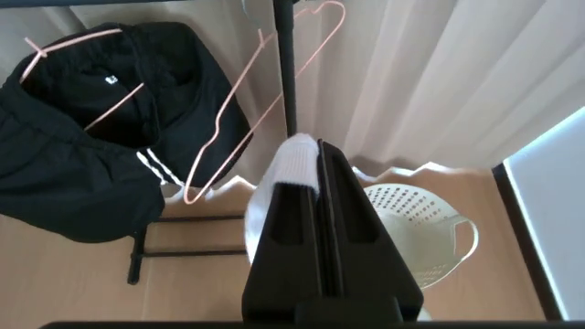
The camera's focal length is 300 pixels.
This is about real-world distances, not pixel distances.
Measure the straight-line distance from the spot at pixel (x=24, y=15) to the spot at pixel (x=217, y=290).
107.3 cm

What is the direct line distance between the spot at pixel (x=527, y=307) and the spot at pixel (x=515, y=196)?
43.7 cm

So how far away from us is the spot at pixel (x=24, y=15) in this picture?
56.2 cm

Give me the range from the camera to the spot at pixel (x=217, y=290).
123.7 cm

